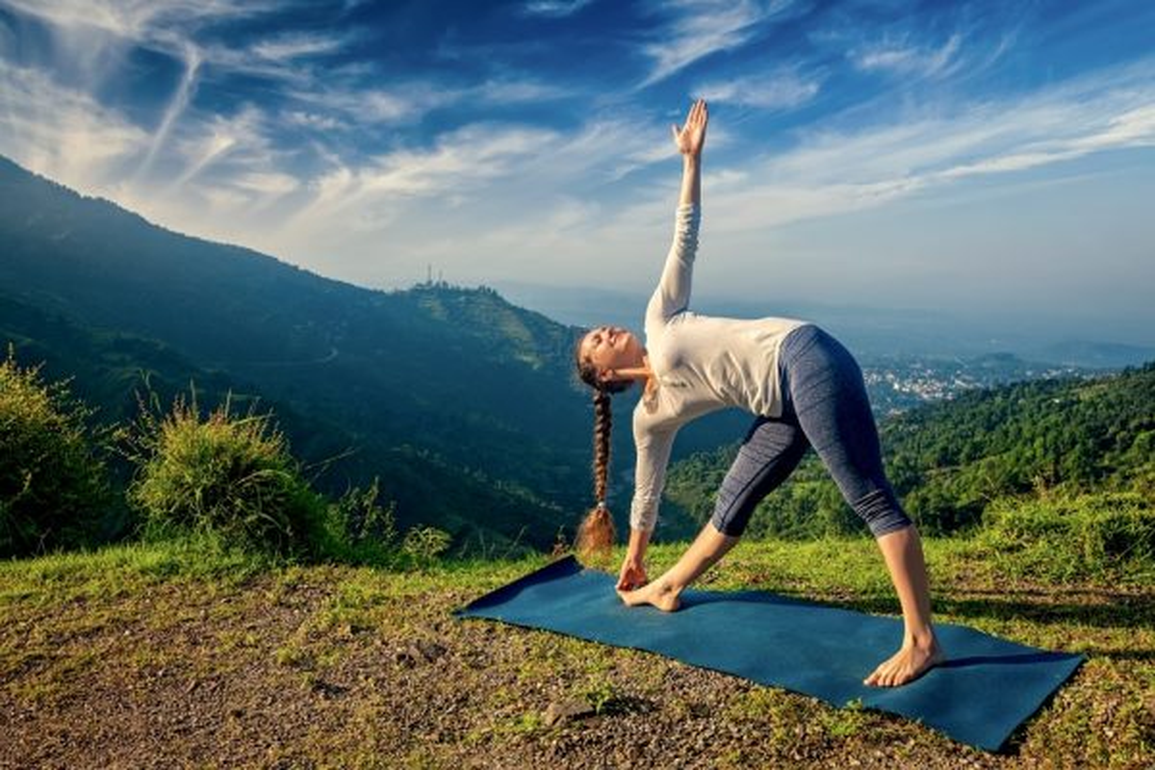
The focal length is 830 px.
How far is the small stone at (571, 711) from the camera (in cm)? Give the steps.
Edges: (542, 719), (593, 705)
True size: about 20.0 cm
Apparent size = sqrt((593 - 542)^2 + (719 - 705)^2) = 53 px
Distance from the camera = focal length * true size / apparent size = 830 * 20.0 / 53 = 313.2 cm
